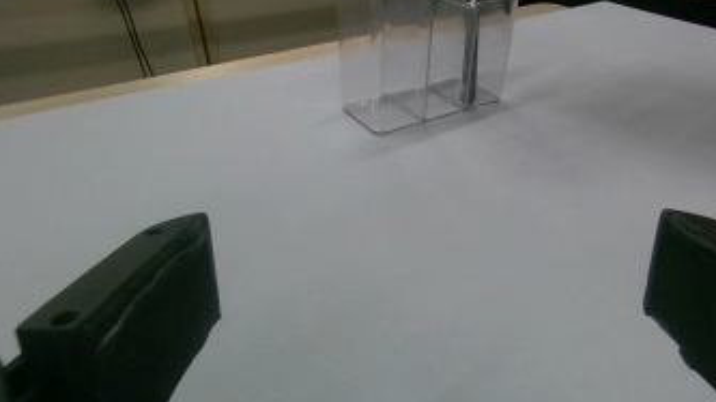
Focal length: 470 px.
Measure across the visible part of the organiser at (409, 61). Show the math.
Actual size ≈ 13.0 cm
Edge pixels: (341, 57), (510, 28)
Size in pixels = √((510 - 341)² + (57 - 28)²) = 171 px
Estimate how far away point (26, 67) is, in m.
1.192
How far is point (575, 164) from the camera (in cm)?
31.7
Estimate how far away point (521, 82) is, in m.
0.429
